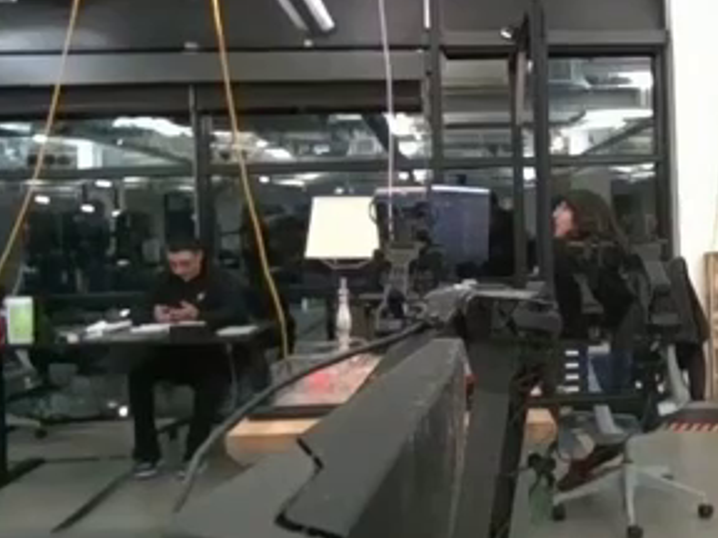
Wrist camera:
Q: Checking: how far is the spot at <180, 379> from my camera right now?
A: Depth: 433.5 centimetres.
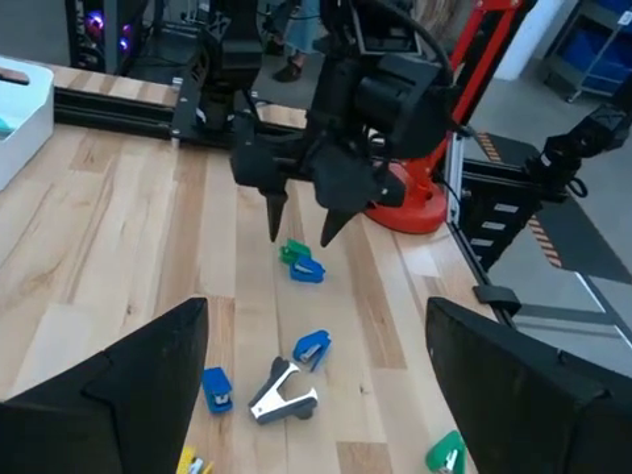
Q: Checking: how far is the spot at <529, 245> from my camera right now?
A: Depth: 237.3 centimetres.
